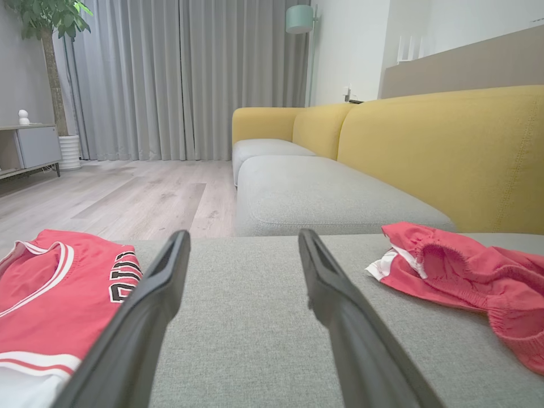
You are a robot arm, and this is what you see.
Between point 370,279 and point 314,152, which is at greater depth?
Point 314,152.

Between point 284,54 and point 344,123, which is at greater depth?
Point 284,54.

Between point 277,293 and point 297,365, which is at greater depth?
Point 277,293.

What distance separates point 517,29 from the camera?
125 centimetres.

In three-dimensional space, how far apart are point 344,123 and point 370,279?
149 centimetres.

Checking: how far is point 284,54 from point 517,29?
270 centimetres.

